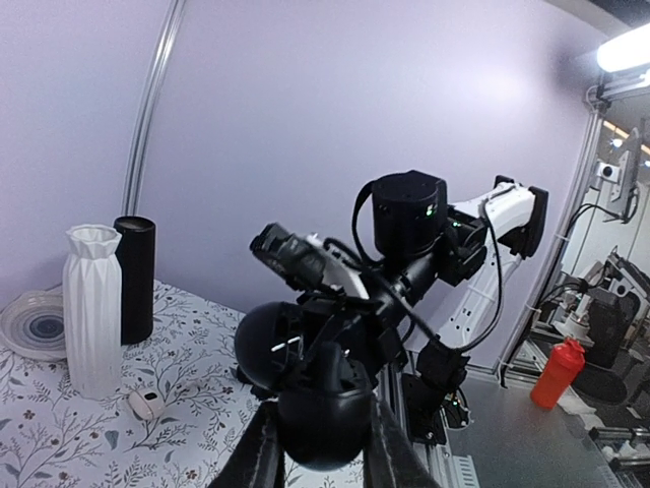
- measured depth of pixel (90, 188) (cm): 64.2
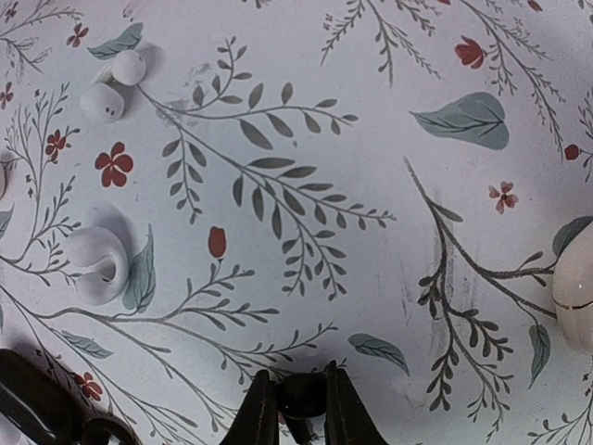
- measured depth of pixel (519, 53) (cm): 8.3
